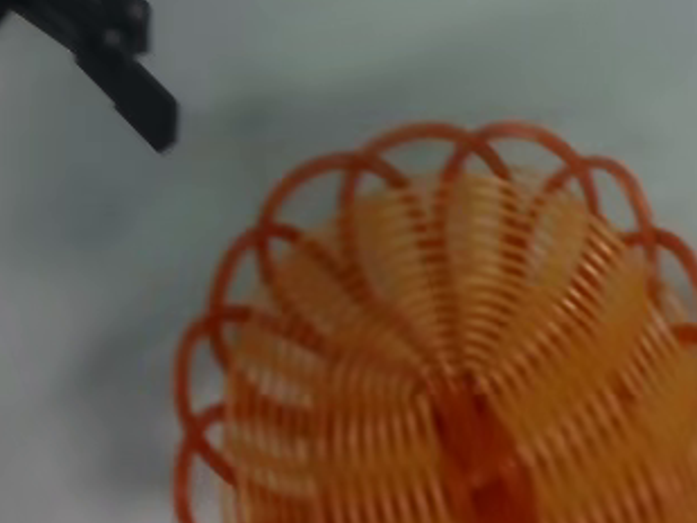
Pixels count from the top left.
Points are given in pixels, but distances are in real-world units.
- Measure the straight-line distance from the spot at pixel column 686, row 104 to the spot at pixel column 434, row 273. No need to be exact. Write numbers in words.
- Nine centimetres
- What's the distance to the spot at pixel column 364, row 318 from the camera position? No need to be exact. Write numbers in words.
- Thirty-five centimetres
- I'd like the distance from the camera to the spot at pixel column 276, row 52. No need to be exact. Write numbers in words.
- Forty-three centimetres
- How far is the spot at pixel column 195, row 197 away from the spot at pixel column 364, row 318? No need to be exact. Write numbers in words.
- Nine centimetres
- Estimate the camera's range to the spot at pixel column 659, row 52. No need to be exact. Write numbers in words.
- Thirty-nine centimetres
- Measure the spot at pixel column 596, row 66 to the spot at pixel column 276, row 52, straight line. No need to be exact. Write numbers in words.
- Ten centimetres
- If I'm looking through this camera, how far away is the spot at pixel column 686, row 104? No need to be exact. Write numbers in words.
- Thirty-seven centimetres
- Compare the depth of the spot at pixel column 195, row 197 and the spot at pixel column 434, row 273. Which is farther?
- The spot at pixel column 195, row 197
